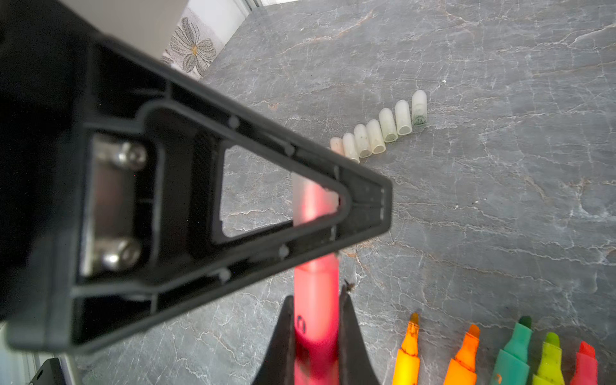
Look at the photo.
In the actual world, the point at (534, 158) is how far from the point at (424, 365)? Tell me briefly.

Roughly 18 centimetres.

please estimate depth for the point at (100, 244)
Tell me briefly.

Roughly 5 centimetres.

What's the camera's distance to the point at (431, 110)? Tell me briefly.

Maybe 24 centimetres.

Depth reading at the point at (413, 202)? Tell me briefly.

Around 21 centimetres.

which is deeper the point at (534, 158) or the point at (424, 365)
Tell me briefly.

The point at (534, 158) lies farther out.

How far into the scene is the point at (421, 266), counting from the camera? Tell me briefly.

Close to 19 centimetres.

